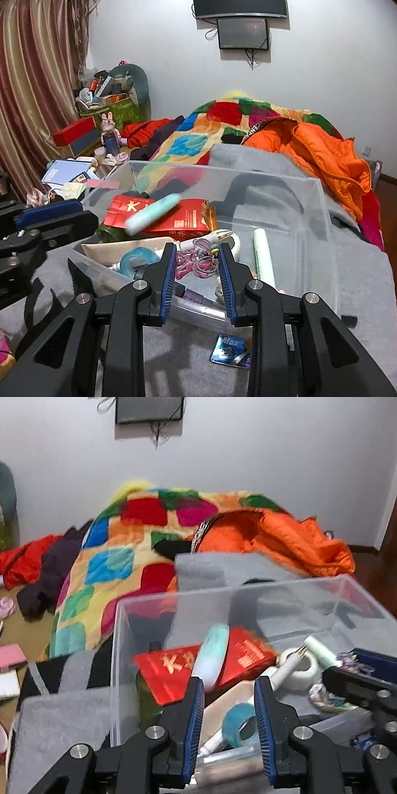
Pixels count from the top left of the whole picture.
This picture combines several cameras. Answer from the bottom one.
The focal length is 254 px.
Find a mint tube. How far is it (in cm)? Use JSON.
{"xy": [211, 653], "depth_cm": 21.5}
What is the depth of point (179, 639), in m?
0.26
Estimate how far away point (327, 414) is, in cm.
128.6
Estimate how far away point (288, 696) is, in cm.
23.2
